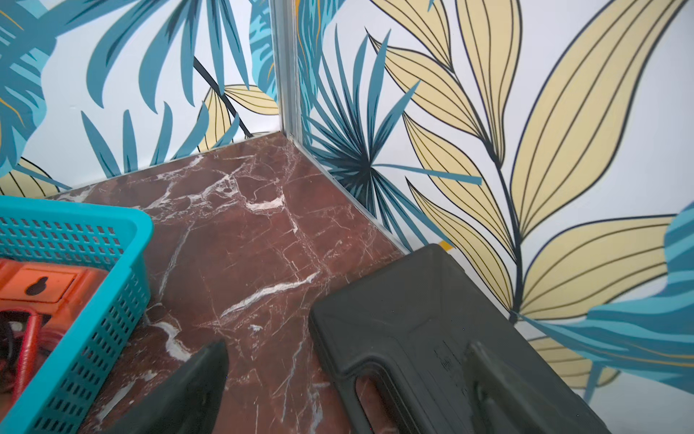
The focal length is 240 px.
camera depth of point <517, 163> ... 25 centimeters
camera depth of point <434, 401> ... 20 centimeters
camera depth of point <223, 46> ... 45 centimeters
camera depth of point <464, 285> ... 28 centimeters
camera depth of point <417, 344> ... 23 centimeters
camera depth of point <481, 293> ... 27 centimeters
